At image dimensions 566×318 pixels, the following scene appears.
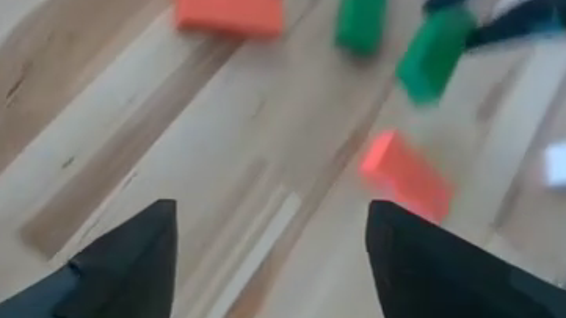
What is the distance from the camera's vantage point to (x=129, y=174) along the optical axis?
253 millimetres

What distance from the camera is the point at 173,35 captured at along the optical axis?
0.273 metres

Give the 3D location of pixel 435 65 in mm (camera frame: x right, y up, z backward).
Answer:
(80, 51, -278)

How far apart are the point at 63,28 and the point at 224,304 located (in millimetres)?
165

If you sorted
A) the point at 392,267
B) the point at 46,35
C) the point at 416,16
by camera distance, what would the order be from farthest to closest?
the point at 416,16
the point at 46,35
the point at 392,267

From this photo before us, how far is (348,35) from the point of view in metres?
0.319

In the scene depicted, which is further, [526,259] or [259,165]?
[526,259]

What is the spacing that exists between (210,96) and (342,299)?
144 mm

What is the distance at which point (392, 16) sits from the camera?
0.359 metres

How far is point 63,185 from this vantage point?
0.236 metres

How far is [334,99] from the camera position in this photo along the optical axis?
0.325 m

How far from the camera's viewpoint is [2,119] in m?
0.224

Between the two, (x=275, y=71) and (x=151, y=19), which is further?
(x=275, y=71)

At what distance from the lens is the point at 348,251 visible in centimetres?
31.7

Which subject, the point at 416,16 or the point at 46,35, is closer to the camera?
the point at 46,35

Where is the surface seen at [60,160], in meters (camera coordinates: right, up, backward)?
(-0.107, -0.001, -0.236)

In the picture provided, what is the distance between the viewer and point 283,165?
30.0 centimetres

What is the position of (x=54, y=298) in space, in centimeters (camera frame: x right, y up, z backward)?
(-2.9, -1.8, -6.2)

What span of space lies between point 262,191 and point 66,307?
0.231 meters

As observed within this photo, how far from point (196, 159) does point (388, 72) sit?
0.153 m

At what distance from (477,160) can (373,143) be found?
0.096 metres

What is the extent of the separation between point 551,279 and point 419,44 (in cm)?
24.3

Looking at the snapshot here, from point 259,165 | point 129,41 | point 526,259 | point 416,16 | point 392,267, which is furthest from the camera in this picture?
point 526,259
